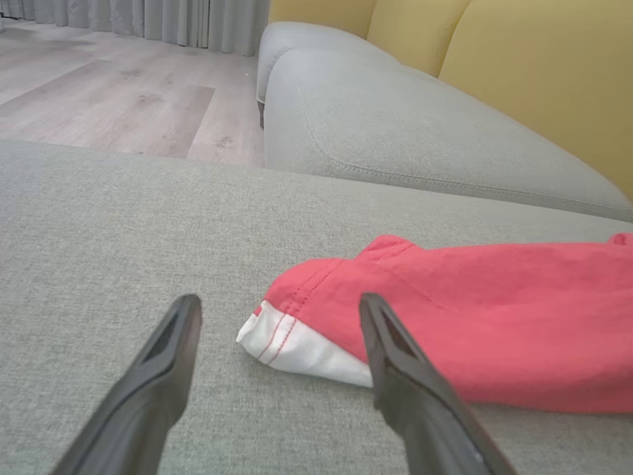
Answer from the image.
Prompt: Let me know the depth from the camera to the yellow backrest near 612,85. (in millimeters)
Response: 836mm

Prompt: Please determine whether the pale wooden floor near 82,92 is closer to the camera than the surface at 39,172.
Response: no

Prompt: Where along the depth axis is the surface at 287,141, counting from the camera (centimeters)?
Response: 77.0cm

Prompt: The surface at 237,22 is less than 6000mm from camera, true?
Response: yes

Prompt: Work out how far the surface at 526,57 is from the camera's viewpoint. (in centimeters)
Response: 111.2cm

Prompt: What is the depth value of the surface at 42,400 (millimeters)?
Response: 130mm

